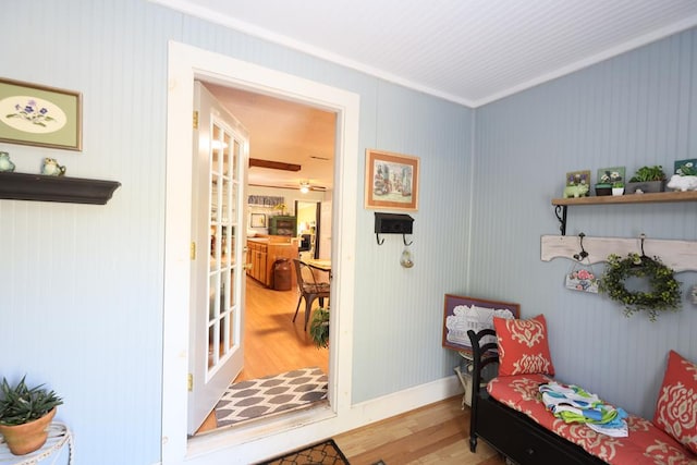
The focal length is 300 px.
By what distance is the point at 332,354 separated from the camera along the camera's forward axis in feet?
6.78

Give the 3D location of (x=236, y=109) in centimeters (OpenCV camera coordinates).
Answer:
(-103, -113, 280)

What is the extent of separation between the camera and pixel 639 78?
1683 mm

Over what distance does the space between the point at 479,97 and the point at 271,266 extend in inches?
194

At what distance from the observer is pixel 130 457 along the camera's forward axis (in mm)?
1493

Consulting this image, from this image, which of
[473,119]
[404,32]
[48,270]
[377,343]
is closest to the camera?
[48,270]

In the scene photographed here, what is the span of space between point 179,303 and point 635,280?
2.47 metres

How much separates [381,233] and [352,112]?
2.77ft

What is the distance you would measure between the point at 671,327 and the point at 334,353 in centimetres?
184

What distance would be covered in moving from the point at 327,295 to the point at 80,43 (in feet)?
10.3

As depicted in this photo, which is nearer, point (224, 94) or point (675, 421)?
point (675, 421)

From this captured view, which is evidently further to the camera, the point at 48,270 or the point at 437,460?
the point at 437,460

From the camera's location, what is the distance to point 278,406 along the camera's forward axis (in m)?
2.24

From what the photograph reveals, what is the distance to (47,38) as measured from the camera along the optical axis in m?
1.30

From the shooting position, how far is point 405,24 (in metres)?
1.62

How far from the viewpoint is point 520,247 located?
89.4 inches

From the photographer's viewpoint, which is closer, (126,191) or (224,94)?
(126,191)

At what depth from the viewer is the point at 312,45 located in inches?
72.7

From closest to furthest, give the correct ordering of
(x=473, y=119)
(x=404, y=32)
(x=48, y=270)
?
(x=48, y=270), (x=404, y=32), (x=473, y=119)

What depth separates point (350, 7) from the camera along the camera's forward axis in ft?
4.92

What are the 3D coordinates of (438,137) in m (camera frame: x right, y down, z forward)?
(0.72, -0.76, 2.43)

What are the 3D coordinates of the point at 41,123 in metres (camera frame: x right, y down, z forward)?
(-1.30, -0.46, 1.29)

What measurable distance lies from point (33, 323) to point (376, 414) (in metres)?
2.01
